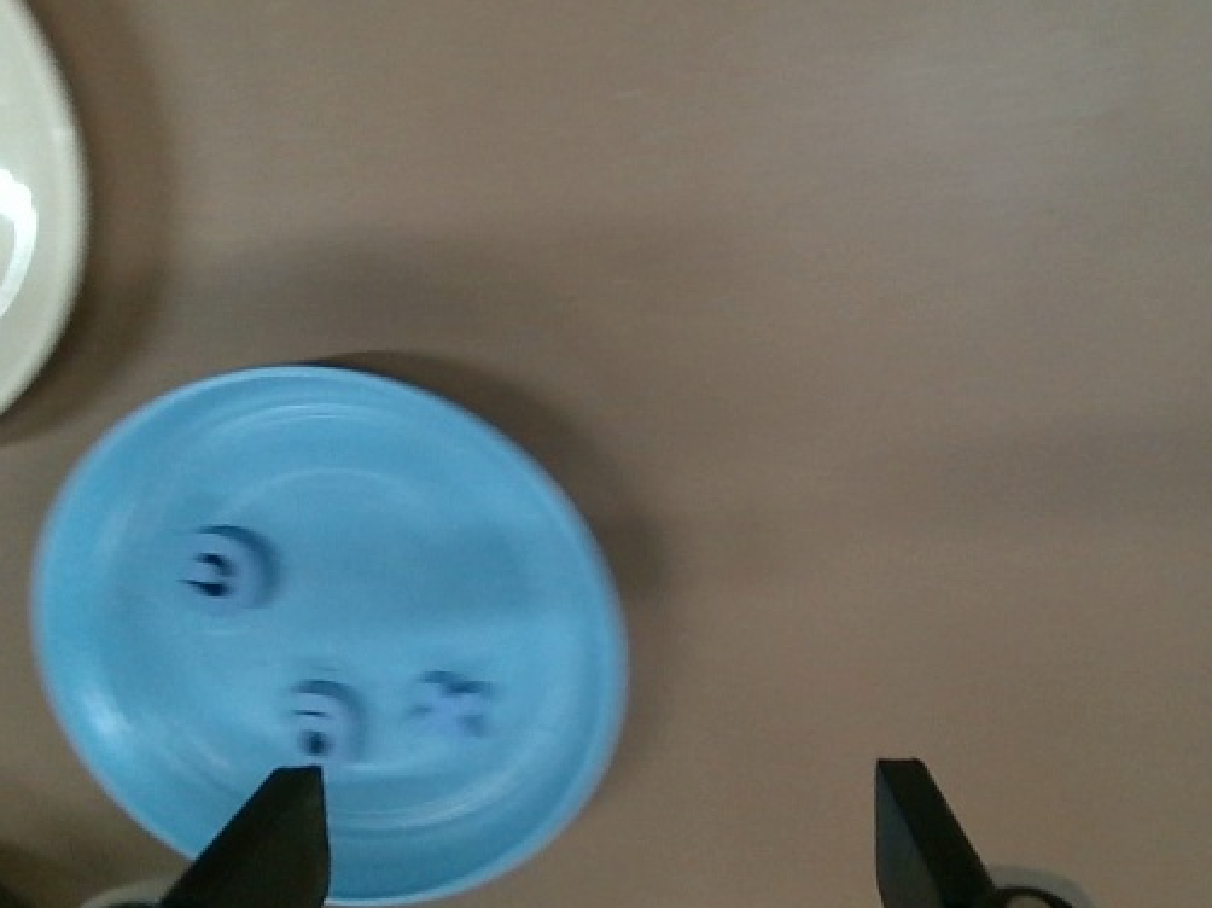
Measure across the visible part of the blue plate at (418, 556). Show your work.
Actual span ≈ 20.0 cm
Edge pixels: (41, 536), (620, 726)
Span in pixels = sqrt((620 - 41)^2 + (726 - 536)^2) = 609 px
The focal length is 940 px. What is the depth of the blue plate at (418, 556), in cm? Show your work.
Depth = focal length * actual span / span in pixels = 940 * 20.0 / 609 = 30.9 cm
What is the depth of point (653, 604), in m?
0.330
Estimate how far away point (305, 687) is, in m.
0.335
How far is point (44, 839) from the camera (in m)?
0.366
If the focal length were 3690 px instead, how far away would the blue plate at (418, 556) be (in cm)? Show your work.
Depth = focal length * actual span / span in pixels = 3690 * 20.0 / 609 = 121.2 cm
